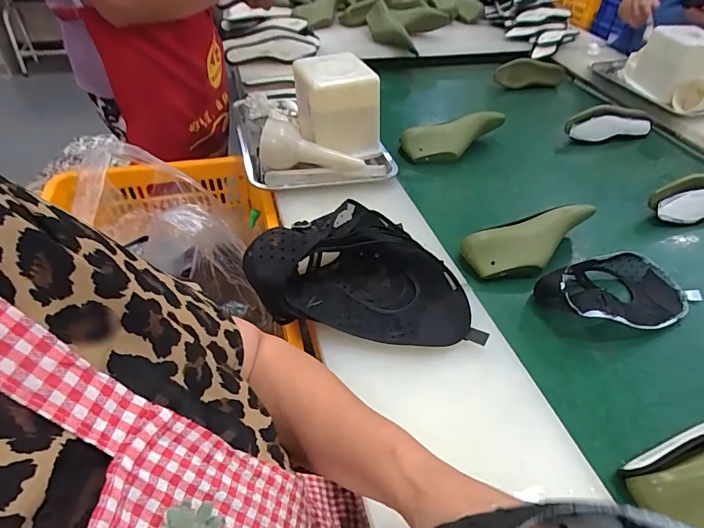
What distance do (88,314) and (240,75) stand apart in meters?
1.342

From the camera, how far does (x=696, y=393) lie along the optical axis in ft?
1.860

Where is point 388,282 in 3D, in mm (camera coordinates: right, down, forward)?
(55, 29, 621)

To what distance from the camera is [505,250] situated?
71.6 cm

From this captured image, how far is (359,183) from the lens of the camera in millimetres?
838

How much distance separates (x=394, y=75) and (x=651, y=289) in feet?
3.605

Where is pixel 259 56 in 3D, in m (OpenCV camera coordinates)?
(-0.285, -0.641, 1.343)

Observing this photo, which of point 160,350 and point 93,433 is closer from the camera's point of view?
point 93,433

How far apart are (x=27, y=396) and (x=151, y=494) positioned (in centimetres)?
7.5

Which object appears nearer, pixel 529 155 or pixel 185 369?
pixel 185 369

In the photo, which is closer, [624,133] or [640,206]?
[640,206]

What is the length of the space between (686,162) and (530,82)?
21.79 inches

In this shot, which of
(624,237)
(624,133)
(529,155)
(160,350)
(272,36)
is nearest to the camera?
(160,350)

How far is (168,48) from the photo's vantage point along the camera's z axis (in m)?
0.964

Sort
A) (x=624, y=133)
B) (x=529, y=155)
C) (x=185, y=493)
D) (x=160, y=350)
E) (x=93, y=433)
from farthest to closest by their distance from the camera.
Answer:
(x=624, y=133) → (x=529, y=155) → (x=160, y=350) → (x=185, y=493) → (x=93, y=433)

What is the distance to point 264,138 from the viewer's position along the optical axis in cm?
82.2

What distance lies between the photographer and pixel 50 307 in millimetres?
201

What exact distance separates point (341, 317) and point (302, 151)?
1.336 feet

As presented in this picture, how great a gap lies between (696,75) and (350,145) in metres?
1.058

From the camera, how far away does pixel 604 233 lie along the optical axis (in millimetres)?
855

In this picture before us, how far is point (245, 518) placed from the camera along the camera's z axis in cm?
23.7

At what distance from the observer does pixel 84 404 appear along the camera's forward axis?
0.197 metres

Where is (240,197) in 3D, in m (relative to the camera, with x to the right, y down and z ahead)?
(-0.268, -0.158, 1.031)
